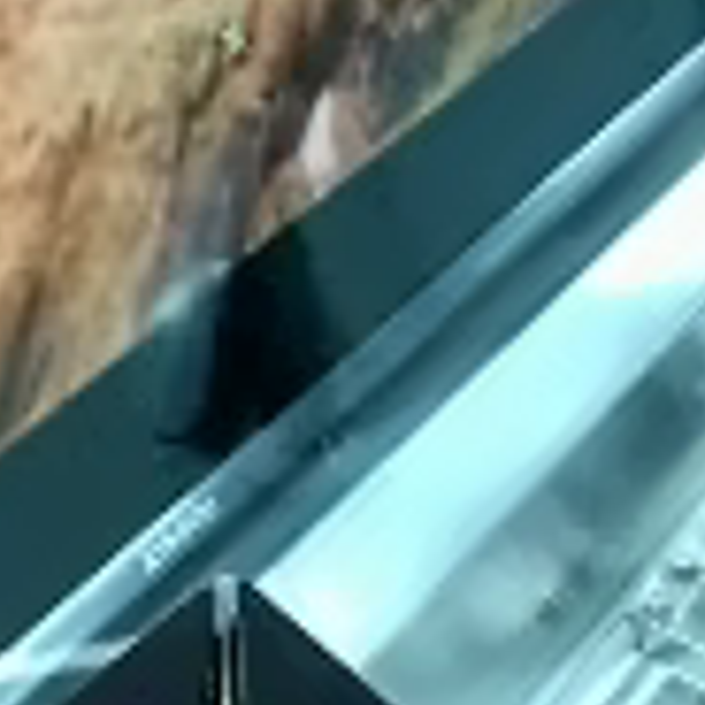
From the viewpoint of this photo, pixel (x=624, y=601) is 58 cm away.
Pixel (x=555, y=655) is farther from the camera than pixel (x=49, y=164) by 10 cm.
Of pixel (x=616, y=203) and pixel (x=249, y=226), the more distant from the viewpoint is pixel (x=616, y=203).
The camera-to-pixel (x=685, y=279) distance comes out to 61 cm.
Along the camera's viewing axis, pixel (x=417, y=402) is 54 cm out.
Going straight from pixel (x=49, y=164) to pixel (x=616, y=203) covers 22 cm.
